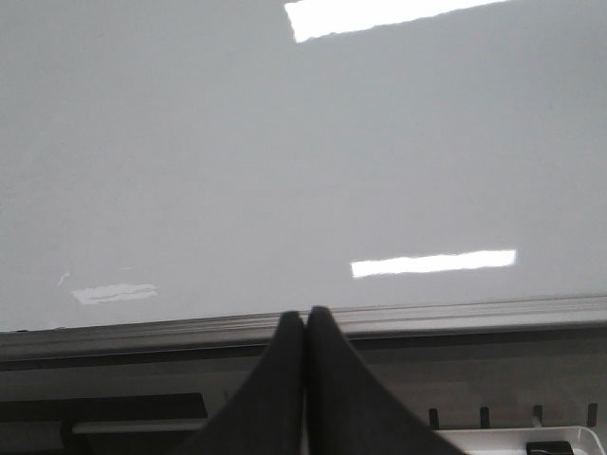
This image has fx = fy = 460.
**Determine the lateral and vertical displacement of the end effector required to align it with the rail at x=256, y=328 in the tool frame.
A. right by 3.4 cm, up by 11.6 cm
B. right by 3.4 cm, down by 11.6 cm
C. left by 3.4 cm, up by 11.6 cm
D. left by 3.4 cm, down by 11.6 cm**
D. left by 3.4 cm, down by 11.6 cm

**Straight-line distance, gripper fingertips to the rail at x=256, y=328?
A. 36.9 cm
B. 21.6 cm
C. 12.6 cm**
B. 21.6 cm

